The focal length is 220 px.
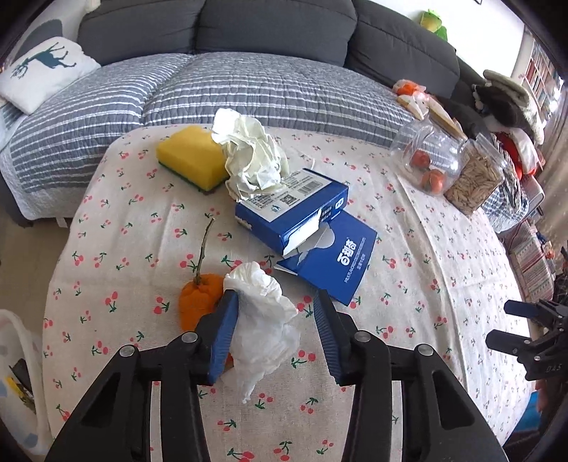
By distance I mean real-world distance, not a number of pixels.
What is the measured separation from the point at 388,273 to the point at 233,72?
0.42 m

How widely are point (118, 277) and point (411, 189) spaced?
0.38m

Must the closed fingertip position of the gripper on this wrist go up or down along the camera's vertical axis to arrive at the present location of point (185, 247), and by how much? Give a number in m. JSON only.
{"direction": "up", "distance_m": 0.028}

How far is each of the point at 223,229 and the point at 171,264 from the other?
0.178 ft

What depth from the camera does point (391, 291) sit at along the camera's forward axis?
0.18 metres

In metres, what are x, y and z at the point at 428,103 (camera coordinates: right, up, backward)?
(0.518, 0.470, -0.504)

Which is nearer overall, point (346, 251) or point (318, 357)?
point (318, 357)

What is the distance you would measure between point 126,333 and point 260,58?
27.67 inches

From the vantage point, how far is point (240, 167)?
151mm

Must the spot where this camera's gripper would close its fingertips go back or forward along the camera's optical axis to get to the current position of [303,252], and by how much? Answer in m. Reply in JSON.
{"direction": "forward", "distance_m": 0.037}

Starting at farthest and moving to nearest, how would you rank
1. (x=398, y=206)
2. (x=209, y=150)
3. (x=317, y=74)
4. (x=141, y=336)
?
(x=317, y=74) → (x=398, y=206) → (x=209, y=150) → (x=141, y=336)

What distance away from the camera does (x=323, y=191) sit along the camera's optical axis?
18.4 cm

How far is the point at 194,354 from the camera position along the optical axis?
68 millimetres

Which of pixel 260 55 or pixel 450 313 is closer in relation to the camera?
pixel 450 313

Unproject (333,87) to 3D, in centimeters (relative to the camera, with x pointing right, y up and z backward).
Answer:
(10.9, 29.7, -34.1)

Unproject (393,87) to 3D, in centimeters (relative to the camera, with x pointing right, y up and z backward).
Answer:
(44.4, 58.5, -59.6)

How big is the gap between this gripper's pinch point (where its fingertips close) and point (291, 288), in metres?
0.04

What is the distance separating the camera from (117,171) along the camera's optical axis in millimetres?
203

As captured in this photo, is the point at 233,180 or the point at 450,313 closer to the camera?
the point at 233,180

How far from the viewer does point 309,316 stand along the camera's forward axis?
15.7cm

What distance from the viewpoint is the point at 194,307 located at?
125mm

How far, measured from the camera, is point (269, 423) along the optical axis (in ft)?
0.35

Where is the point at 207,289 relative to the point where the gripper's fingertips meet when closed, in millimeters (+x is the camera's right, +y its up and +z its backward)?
(-45, 3, -2)

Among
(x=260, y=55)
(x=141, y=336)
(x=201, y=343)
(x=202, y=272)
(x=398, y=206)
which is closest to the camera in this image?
(x=201, y=343)

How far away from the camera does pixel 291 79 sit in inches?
12.96

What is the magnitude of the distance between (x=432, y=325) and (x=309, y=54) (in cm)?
85.5

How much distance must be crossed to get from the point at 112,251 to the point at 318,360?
19.2 cm
